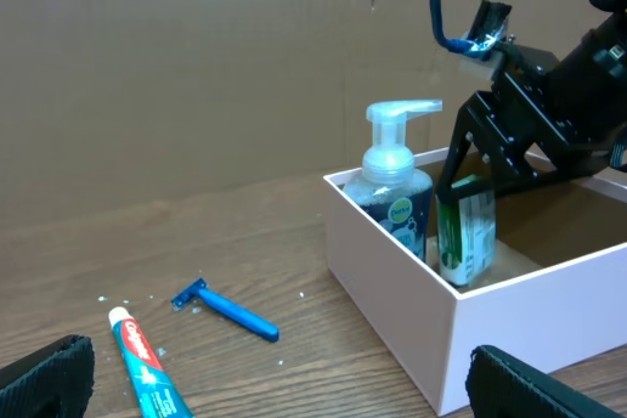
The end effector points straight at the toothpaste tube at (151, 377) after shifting ninety-four millimetres left and one hundred fifty-nine millimetres down.
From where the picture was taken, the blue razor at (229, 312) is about three hundred fifty-one millimetres away.
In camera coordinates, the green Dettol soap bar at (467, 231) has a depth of three hundred forty-four millimetres.
